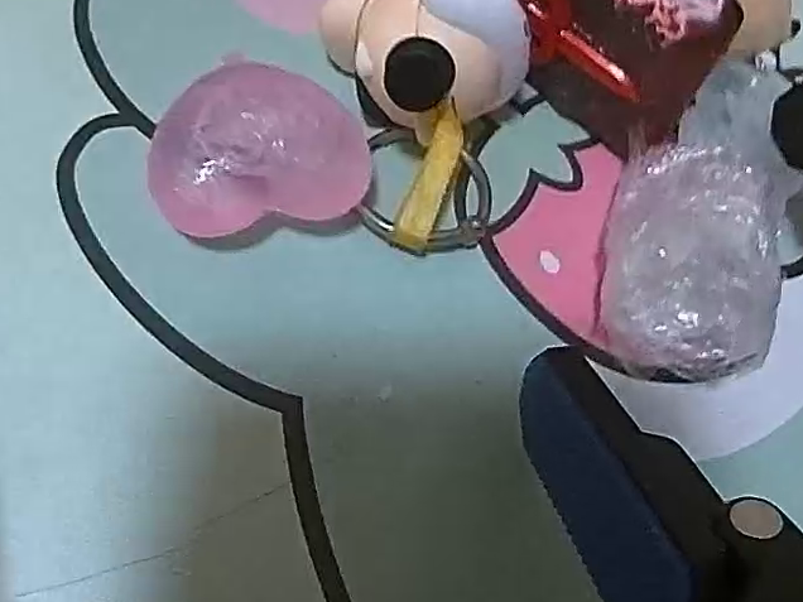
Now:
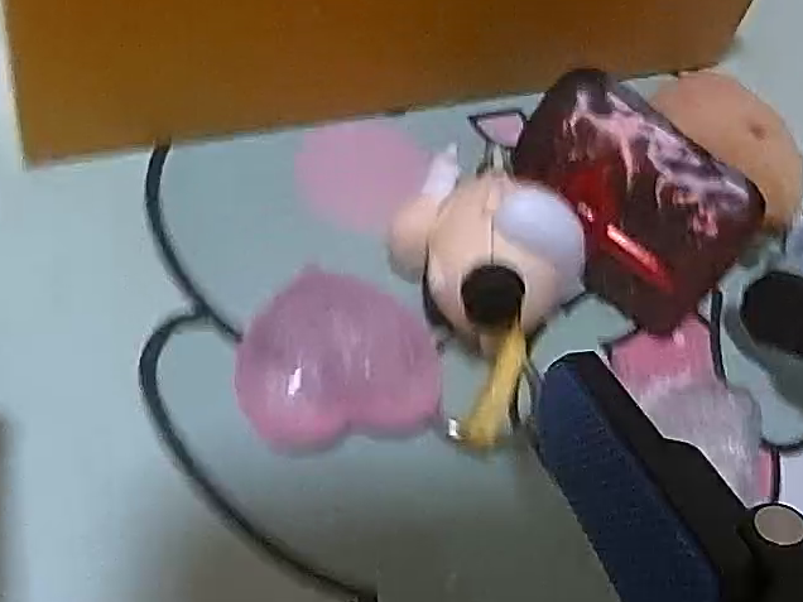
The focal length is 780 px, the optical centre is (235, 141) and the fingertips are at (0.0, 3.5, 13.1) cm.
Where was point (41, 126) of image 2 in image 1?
out of view
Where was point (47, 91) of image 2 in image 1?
out of view
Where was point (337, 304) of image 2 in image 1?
[259, 91]
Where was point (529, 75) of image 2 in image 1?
out of view
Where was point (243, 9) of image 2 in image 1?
out of view
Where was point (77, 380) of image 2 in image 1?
out of view
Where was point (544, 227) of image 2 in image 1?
[478, 4]
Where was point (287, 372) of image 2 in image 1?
[202, 159]
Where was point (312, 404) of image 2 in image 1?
[228, 190]
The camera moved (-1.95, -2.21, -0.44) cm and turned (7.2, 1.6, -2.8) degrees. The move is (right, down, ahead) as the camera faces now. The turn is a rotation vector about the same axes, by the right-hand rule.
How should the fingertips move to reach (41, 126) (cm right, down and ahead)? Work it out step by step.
Match in image 1: out of view, so can't triangulate
Estimated depth ≈ 17.1 cm
Right of the camera = (x - centre x) × depth / focal length = (41 - 235) × 17.1 / 780 = -4.3 cm
Down from the camera = (y - centre y) × depth / focal length = (126 - 141) × 17.1 / 780 = -0.3 cm
From the fingertips = (right, down, depth) - fingertips = (-4.3, -0.3, 17.1) - (0.0, 3.5, 13.1) = (-4.3, -3.8, 4.0) cm
Between the fingers? no
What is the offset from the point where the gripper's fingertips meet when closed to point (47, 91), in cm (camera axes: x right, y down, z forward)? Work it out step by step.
Match in image 1: out of view, so can't triangulate
Estimated depth ≈ 16.4 cm
Right of the camera = (x - centre x) × depth / focal length = (47 - 235) × 16.4 / 780 = -4.0 cm
Down from the camera = (y - centre y) × depth / focal length = (91 - 141) × 16.4 / 780 = -1.1 cm
From the fingertips = (right, down, depth) - fingertips = (-4.0, -1.1, 16.4) - (0.0, 3.5, 13.1) = (-4.0, -4.6, 3.3) cm
Between the fingers? no
